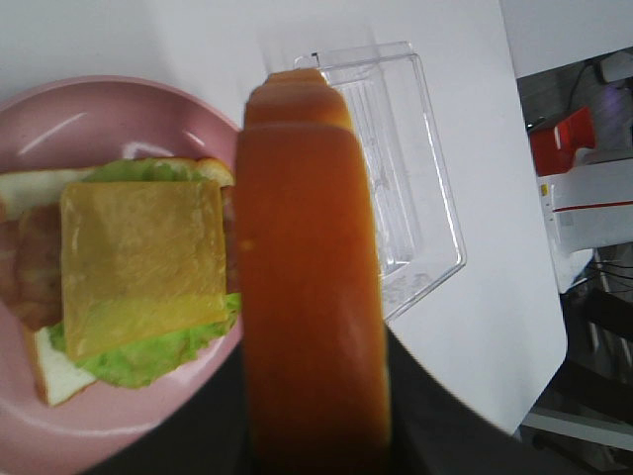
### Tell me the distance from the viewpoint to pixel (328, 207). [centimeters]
6.5cm

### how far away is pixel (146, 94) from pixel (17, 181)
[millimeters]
80mm

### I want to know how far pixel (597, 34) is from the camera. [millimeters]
557mm

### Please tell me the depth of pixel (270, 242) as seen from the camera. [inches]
2.5in

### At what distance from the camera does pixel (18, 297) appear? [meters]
0.214m

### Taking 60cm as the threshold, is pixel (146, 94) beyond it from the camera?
no

